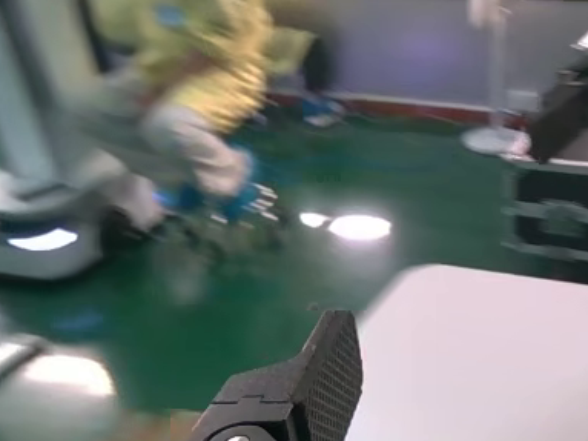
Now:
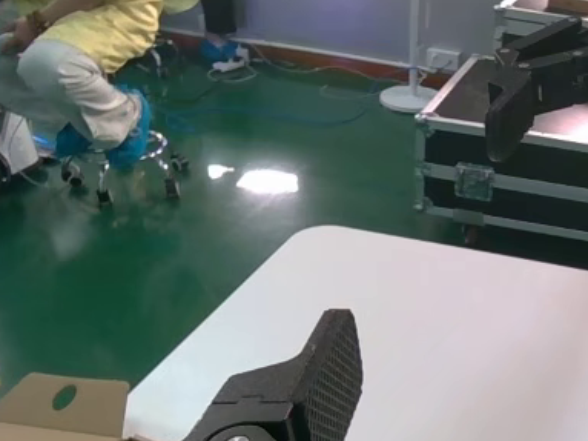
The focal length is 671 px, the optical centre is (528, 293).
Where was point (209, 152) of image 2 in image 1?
[307, 202]
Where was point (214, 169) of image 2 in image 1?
[312, 218]
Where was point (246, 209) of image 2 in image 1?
[343, 254]
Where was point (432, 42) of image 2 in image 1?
[513, 85]
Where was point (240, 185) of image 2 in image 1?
[336, 232]
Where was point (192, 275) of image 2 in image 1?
[297, 318]
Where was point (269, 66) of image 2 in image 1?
[361, 119]
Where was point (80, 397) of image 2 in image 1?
hidden
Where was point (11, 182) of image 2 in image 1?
[137, 237]
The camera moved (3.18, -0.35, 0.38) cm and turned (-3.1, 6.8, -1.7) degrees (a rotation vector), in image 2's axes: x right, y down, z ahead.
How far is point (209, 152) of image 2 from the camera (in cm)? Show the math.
Match in image 1: (307, 202)
Lens distortion: small
Corrected for the turn = (307, 202) rotated by (3.1, -6.8, 1.7) degrees = (216, 151)
Disparity in x = 216 − 209 = 7 px, too small to triangulate
Depth by eye ≈ 233.3 cm
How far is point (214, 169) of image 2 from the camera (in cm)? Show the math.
Match in image 1: (312, 218)
Lens distortion: small
Corrected for the turn = (312, 218) rotated by (3.1, -6.8, 1.7) degrees = (221, 169)
Disparity in x = 221 − 214 = 7 px, too small to triangulate
Depth by eye ≈ 223.9 cm
